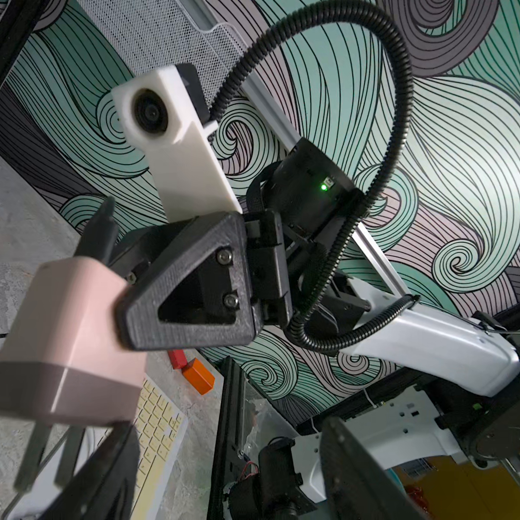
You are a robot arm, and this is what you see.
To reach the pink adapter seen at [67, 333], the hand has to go left.
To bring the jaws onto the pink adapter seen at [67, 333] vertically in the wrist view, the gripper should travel 4 cm up.
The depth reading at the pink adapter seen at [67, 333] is 8 cm.
